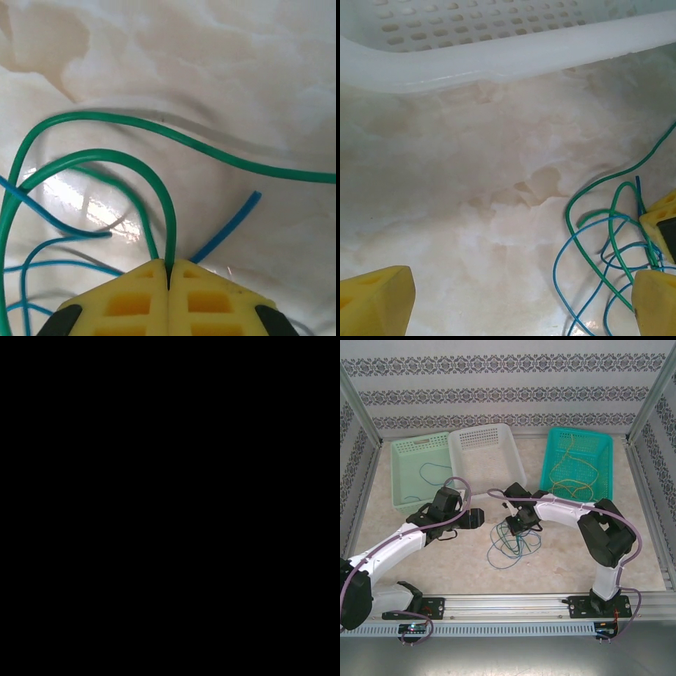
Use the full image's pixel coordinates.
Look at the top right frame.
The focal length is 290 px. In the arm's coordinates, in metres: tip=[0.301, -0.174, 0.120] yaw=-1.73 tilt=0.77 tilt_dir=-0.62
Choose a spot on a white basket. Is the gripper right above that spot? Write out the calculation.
White basket: pixel (511, 50)
Where the gripper would land: (459, 260)
Error right in the picture ≈ -0.005 m (measured in the arm's xy plane; from this camera angle, the point appears right of the landing spot)
Error up in the picture ≈ 0.084 m
Picture right, in the arm's axes = (cos(yaw), sin(yaw)) = (cos(-1.73), sin(-1.73)) = (-0.159, -0.987)
Picture up, in the arm's axes = (-sin(yaw), cos(yaw)) = (0.987, -0.159)
Move = error right * picture right + error up * picture up = -0.005 * (-0.159, -0.987) + 0.084 * (0.987, -0.159) = (0.084, -0.008) m
Target = tip + move = (0.301, -0.174) + (0.084, -0.008) = (0.385, -0.182) m
Distance to move = sqrt(0.084^2 + (-0.008)^2) = 0.084 m
Lined up (within 0.02 m)? 0.084 >= 0.02, so no
